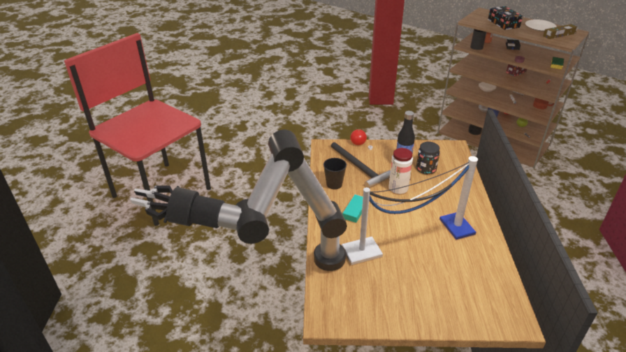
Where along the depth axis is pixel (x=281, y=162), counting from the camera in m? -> Roughly 1.17 m.
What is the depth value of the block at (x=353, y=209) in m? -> Estimated at 1.62 m.
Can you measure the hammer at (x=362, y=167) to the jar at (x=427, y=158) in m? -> Somewhere around 0.23 m.
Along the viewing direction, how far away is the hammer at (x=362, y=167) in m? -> About 1.81 m.
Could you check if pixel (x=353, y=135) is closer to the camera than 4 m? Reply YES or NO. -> YES
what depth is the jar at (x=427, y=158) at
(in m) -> Approximately 1.76 m.
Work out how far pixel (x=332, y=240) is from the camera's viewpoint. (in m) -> About 1.40 m from the camera.
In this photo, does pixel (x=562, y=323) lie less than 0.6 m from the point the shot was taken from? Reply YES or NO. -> NO
